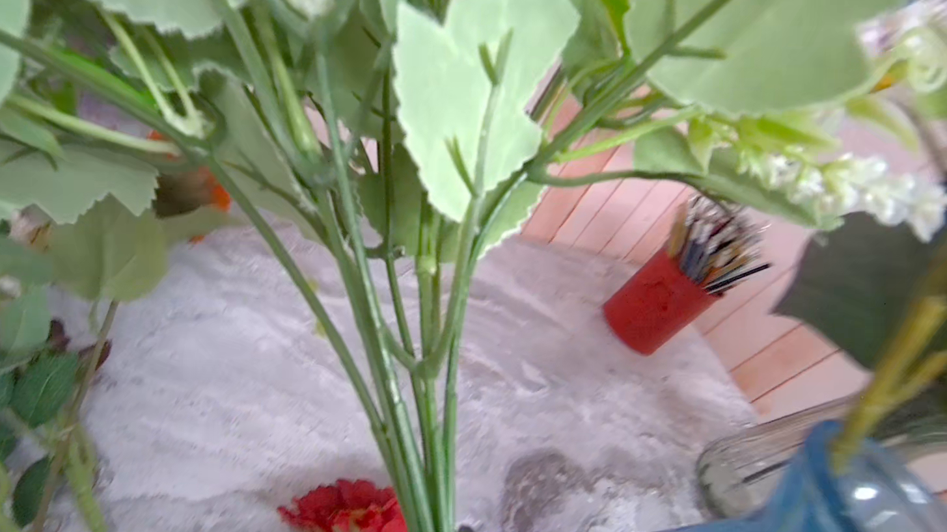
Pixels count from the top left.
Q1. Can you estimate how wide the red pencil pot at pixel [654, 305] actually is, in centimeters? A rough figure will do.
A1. Edge to edge, the red pencil pot at pixel [654, 305] spans 11 centimeters.

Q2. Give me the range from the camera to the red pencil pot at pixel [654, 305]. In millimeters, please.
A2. From the lens, the red pencil pot at pixel [654, 305] is about 555 millimeters away.

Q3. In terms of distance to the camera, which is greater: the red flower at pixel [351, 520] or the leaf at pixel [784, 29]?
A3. Of the red flower at pixel [351, 520] and the leaf at pixel [784, 29], the more remote from the camera is the red flower.

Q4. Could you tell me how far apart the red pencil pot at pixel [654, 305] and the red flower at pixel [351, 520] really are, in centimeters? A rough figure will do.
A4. distance from the red pencil pot at pixel [654, 305] to the red flower at pixel [351, 520] is roughly 47 centimeters

